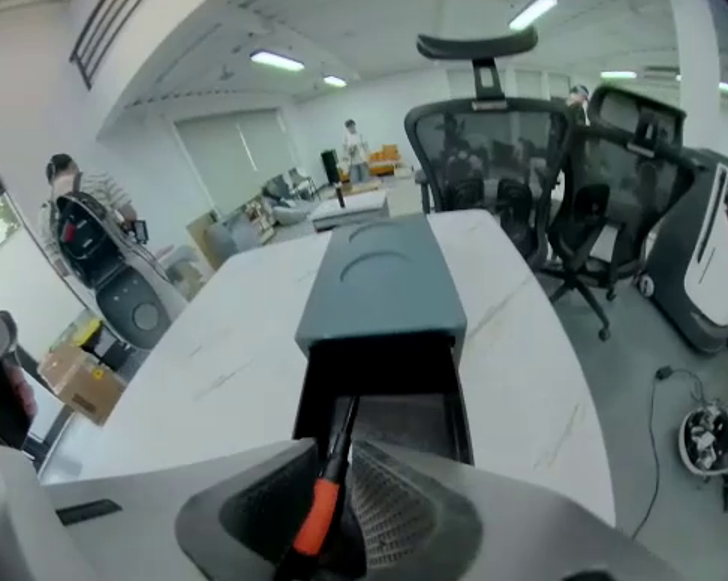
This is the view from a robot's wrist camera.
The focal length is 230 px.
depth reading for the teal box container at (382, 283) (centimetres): 23
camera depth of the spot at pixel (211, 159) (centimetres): 298
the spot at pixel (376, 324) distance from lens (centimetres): 19
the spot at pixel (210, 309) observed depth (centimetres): 41
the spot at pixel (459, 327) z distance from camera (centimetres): 17
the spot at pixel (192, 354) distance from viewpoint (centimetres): 31
